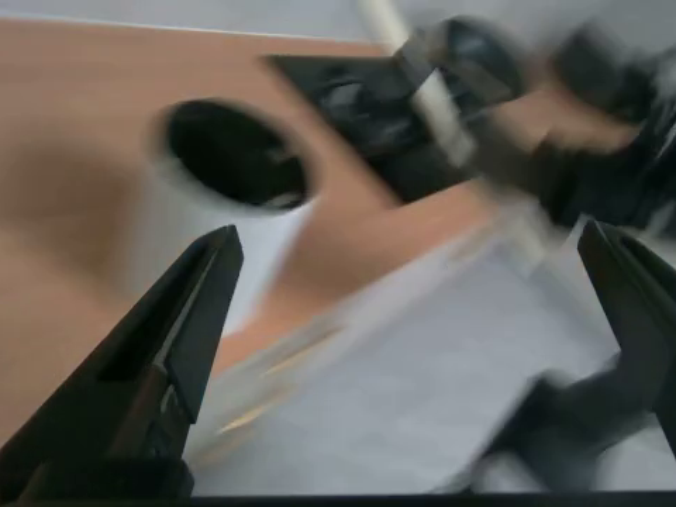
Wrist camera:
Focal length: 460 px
### What's the 3D distance the spot at <362, 437> to the spot at <95, 80>?
approximately 1.17 m

### How far from the camera would you say the spot at <309, 234> is?
approximately 0.68 m

### What's the distance to the spot at <589, 52> from the camera position?
approximately 1.76 m

### Depth difference? the spot at <468, 361> vs. the spot at <95, 80>.
approximately 1.14 m

